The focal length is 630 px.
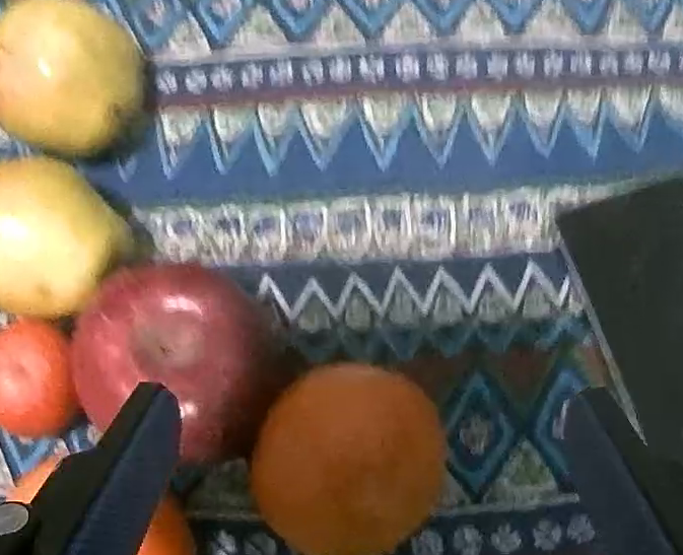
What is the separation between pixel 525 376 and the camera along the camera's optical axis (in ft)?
0.754

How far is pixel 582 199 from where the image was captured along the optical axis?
254mm

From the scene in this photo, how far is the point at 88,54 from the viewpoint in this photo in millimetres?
234

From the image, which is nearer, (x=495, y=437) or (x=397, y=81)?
(x=495, y=437)

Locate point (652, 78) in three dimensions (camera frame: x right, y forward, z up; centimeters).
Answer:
(15.1, 26.7, 9.5)

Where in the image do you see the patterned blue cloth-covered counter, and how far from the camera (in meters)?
(496, 148), 0.266 meters

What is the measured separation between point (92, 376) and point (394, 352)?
0.112m

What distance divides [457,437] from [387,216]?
95 millimetres

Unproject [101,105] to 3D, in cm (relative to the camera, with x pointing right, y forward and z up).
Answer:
(-10.0, 24.1, 7.0)

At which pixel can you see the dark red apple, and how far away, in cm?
[169, 351], 18.4 cm

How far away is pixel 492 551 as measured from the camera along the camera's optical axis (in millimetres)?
203

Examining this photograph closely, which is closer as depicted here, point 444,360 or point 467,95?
point 444,360

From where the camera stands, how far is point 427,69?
0.913 feet

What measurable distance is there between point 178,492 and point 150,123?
167 mm

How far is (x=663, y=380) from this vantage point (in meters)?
0.212

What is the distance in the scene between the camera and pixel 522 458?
0.713ft

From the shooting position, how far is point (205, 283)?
7.83 inches

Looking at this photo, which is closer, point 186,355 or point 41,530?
point 41,530
